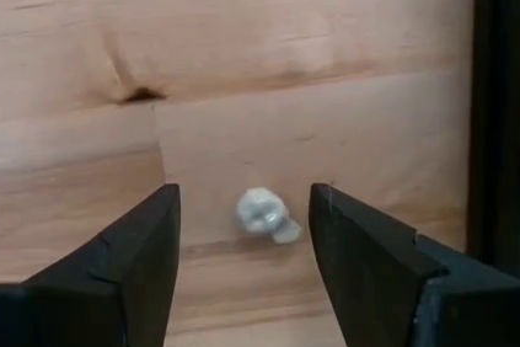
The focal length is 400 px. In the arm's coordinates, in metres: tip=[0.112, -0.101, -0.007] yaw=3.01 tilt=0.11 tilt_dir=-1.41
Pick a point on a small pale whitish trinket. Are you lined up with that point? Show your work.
Small pale whitish trinket: pixel (266, 215)
Spot straight below the gripper: (250, 190)
Offset right in the picture ~ 0.005 m
Offset up in the picture ~ -0.007 m
Picture right, in the arm's axes = (cos(yaw), sin(yaw)) = (cos(3.01), sin(3.01)) = (-0.991, 0.131)
Picture up, in the arm's axes = (-sin(yaw), cos(yaw)) = (-0.131, -0.991)
Move = offset right * picture right + offset up * picture up = 0.005 * (-0.991, 0.131) + (-0.007) * (-0.131, -0.991) = (-0.004, 0.008) m
Target = tip + move = (0.112, -0.101) + (-0.004, 0.008) = (0.108, -0.093) m
Length of the move = sqrt((-0.004)**2 + 0.008**2) = 0.009 m
Lined up (within 0.02 m)? 0.009 < 0.02, so yes
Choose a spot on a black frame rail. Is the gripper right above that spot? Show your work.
Black frame rail: pixel (513, 95)
Spot straight below the gripper: (250, 190)
Offset right in the picture ~ 0.066 m
Offset up in the picture ~ 0.030 m
Picture right, in the arm's axes = (cos(yaw), sin(yaw)) = (cos(3.01), sin(3.01)) = (-0.991, 0.131)
Picture up, in the arm's axes = (-sin(yaw), cos(yaw)) = (-0.131, -0.991)
Move = offset right * picture right + offset up * picture up = 0.066 * (-0.991, 0.131) + 0.030 * (-0.131, -0.991) = (-0.069, -0.021) m
Target = tip + move = (0.112, -0.101) + (-0.069, -0.021) = (0.043, -0.122) m
Length of the move = sqrt((-0.069)**2 + (-0.021)**2) = 0.072 m
Lined up (within 0.02 m)? 0.072 >= 0.02, so no
